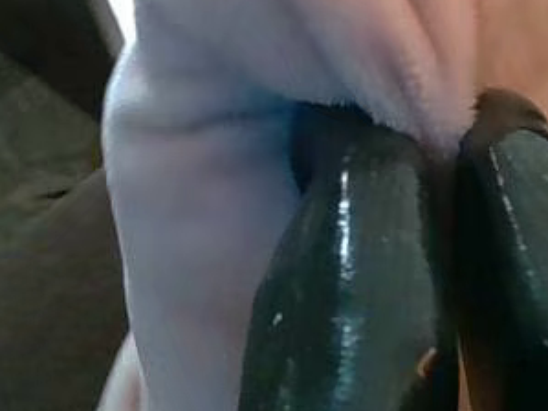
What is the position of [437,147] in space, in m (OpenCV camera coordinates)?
(0.017, -0.006, 0.079)

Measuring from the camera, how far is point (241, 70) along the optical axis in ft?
0.306

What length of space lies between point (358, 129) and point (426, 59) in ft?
0.035

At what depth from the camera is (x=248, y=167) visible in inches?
3.92

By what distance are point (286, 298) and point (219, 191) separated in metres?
0.042

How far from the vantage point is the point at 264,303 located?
2.56 inches

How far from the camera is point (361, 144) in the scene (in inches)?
2.96

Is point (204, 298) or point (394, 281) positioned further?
point (204, 298)

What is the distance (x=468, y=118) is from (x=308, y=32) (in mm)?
20

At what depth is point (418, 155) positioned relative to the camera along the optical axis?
7.5cm

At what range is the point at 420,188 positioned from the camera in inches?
2.72

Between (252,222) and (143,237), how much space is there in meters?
0.019

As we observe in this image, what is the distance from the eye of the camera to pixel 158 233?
0.361ft

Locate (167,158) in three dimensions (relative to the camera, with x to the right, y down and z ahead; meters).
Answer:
(-0.015, -0.007, 0.106)

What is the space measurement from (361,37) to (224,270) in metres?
0.042

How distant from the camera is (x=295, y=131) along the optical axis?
0.091 m

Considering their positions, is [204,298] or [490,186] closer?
[490,186]

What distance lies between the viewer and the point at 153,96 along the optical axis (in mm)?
104

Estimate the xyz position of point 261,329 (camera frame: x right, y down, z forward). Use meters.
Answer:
(-0.001, 0.010, 0.064)
